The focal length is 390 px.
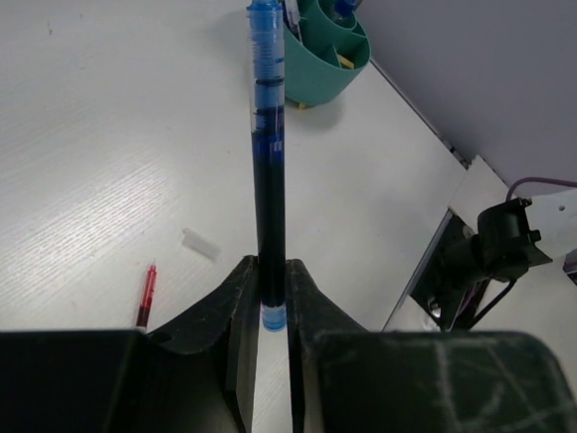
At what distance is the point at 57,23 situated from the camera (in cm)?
42.5

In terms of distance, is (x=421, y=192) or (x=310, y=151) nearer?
(x=310, y=151)

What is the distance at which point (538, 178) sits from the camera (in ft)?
2.379

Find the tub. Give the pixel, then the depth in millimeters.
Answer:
(330, 53), 505 millimeters

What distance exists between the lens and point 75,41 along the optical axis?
426 mm

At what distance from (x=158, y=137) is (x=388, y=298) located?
0.340 m

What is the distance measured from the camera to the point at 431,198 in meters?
0.636

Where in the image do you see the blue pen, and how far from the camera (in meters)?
(266, 157), 0.112 meters

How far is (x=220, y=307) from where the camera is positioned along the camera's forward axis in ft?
0.309

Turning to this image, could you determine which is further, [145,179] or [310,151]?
[310,151]

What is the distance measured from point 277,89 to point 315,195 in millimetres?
410

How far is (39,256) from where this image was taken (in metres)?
0.324

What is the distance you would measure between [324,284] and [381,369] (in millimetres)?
435

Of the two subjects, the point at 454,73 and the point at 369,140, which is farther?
the point at 454,73

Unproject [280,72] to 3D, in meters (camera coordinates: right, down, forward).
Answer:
(-0.002, -0.037, 0.101)

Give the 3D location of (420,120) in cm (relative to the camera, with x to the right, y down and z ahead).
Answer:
(24.4, -17.6, 72.0)

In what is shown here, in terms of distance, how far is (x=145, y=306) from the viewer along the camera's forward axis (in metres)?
0.345

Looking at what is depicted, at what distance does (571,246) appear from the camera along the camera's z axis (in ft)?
1.418

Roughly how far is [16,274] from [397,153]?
0.539 m
